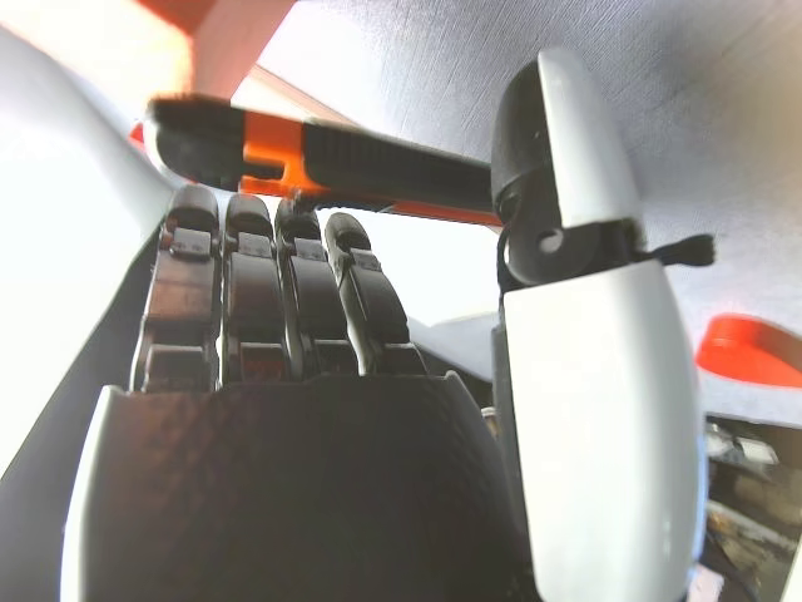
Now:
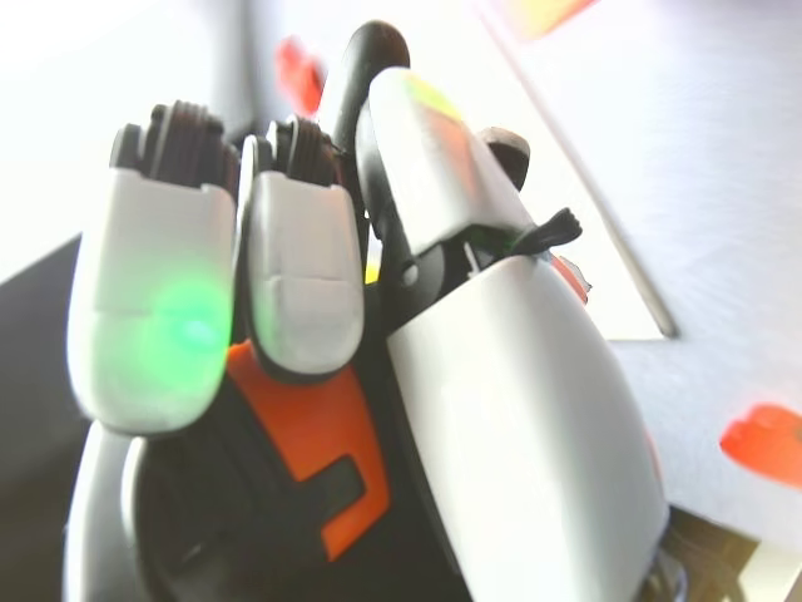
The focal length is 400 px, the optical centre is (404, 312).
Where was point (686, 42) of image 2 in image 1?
[388, 23]
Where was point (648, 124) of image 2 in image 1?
[423, 107]
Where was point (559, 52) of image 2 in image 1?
[307, 73]
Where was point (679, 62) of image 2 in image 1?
[400, 43]
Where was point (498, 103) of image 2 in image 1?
hidden
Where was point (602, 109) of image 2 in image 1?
[379, 109]
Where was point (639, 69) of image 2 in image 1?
[375, 63]
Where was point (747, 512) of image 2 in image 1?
[764, 404]
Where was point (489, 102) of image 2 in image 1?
hidden
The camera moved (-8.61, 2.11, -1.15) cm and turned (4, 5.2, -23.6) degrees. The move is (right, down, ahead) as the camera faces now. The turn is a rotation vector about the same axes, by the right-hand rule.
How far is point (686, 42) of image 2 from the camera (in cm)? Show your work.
Same point in image 1: (388, 23)
Lens distortion: too large to triangulate
Depth by eye: about 14.2 cm
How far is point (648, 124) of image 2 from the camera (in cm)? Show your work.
Same point in image 1: (423, 107)
Lens distortion: too large to triangulate
Depth by eye: about 17.3 cm
